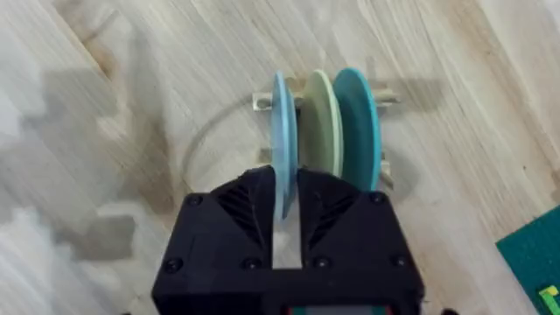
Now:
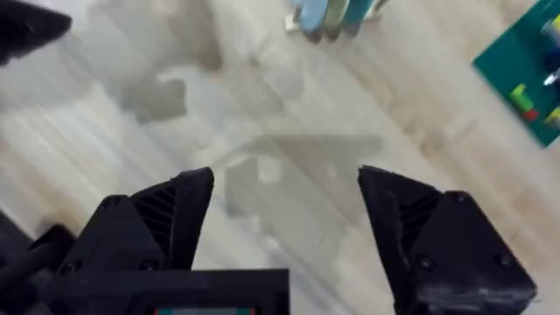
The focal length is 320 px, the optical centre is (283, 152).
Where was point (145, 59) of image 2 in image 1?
[79, 190]
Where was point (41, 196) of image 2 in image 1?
out of view
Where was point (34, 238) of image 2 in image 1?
out of view
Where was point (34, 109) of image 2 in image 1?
out of view
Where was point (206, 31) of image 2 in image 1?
[156, 166]
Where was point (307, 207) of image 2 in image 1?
out of view
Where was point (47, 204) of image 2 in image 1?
out of view
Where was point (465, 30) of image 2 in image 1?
[493, 204]
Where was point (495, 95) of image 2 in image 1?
[516, 288]
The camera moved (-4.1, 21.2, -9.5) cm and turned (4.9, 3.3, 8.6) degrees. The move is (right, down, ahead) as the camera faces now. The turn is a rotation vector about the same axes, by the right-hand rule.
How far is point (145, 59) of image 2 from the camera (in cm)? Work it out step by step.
In image 1: (79, 190)
Lens distortion: small
Corrected for the turn = (79, 190) rotated by (-4.9, -3.3, -8.6) degrees = (59, 254)
Disparity in y = 254 - 59 = 195 px
Pixels from centre = 254 - 152 = 102 px
Depth = (focal length · move down - pixels from centre · move ahead) / disparity = (320 · 21.2 - 102 · (-9.5)) / 195 = (6784 - (-969)) / 195 = 7753 / 195 = 39.8 cm
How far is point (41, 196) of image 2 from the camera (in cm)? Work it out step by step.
In image 1: out of view, so can't triangulate
Depth by eye ≈ 40.3 cm
